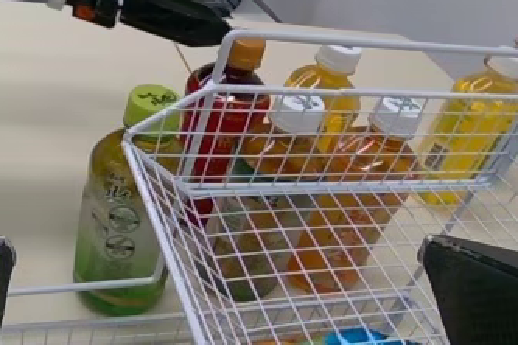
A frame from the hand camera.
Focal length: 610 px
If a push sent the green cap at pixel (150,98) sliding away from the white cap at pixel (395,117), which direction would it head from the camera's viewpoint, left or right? left
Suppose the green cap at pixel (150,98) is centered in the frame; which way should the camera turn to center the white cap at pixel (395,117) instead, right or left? right
